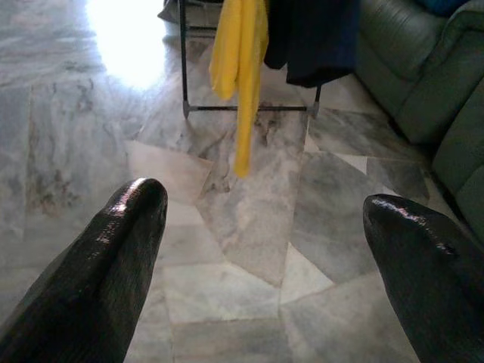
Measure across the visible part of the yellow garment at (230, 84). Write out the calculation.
True size ≈ 10.6 cm
Opposite edges: (211, 82), (259, 89)
Apparent size = √((259 - 211)² + (89 - 82)²) = 49 px
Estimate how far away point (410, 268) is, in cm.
7.6
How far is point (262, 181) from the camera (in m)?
1.072
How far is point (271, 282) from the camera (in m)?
0.842
